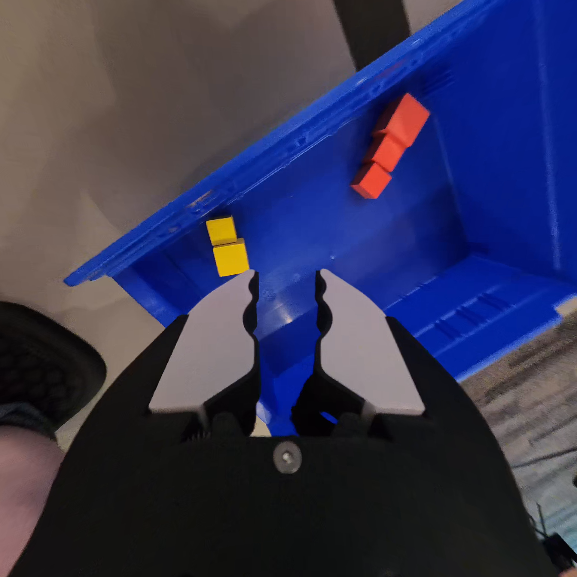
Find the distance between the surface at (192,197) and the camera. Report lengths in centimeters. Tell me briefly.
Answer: The surface at (192,197) has a depth from the camera of 10.8 centimeters.
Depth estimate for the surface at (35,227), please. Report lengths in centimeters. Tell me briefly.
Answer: The surface at (35,227) lies at roughly 18.9 centimeters from the camera.
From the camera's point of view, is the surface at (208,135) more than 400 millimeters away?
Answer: no
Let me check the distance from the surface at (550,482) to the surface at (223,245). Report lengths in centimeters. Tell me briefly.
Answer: Between the surface at (550,482) and the surface at (223,245), the distance is 377.0 centimeters.
